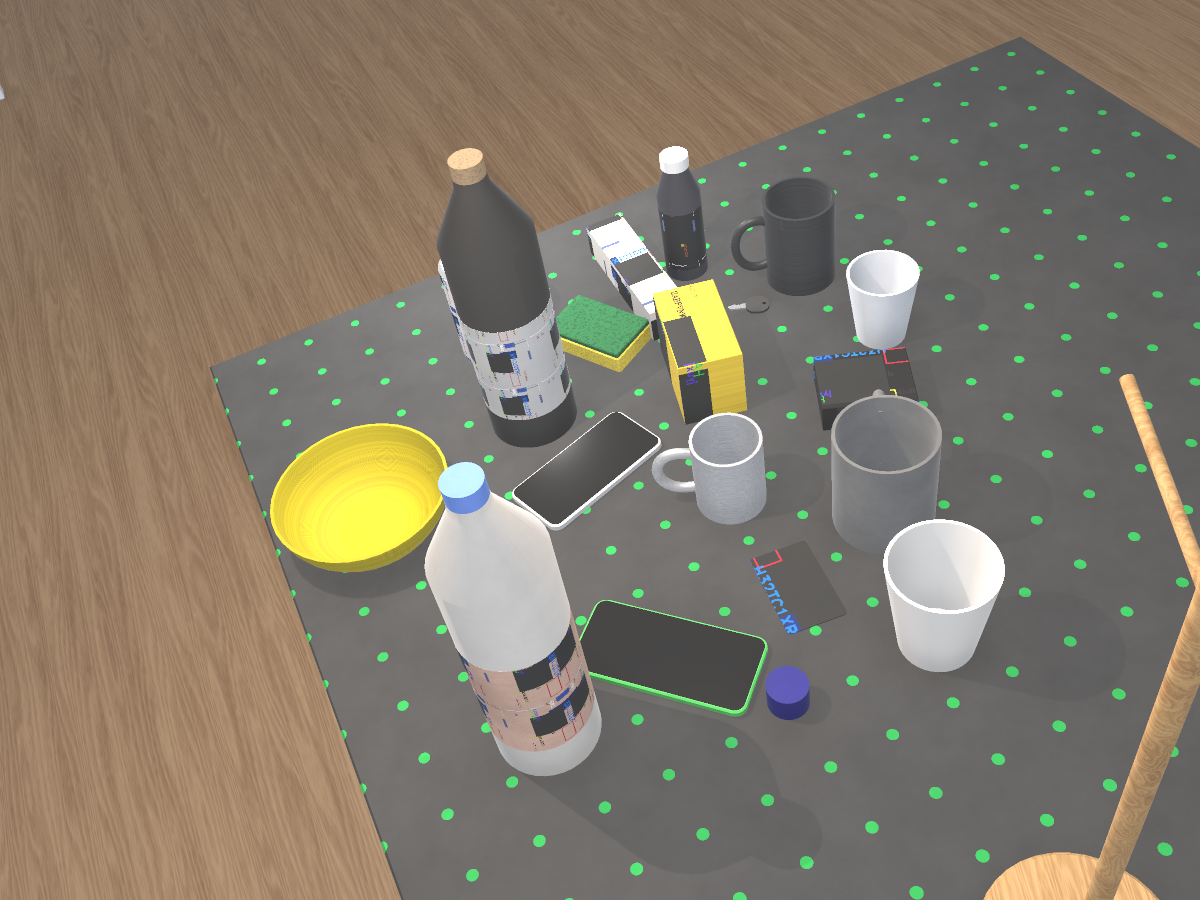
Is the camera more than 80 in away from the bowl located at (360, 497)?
nope
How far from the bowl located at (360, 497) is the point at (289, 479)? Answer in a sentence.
The 3D distance between the point at (289, 479) and the bowl located at (360, 497) comes to 2.8 in.
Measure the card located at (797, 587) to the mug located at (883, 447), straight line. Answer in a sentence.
The actual distance between the card located at (797, 587) and the mug located at (883, 447) is close to 5.9 in.
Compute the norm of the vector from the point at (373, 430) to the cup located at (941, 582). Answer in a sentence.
distance from the point at (373, 430) to the cup located at (941, 582) is roughly 21.7 in
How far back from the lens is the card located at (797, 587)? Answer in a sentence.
Seen from the camera, the card located at (797, 587) lies at a depth of 41.5 in.
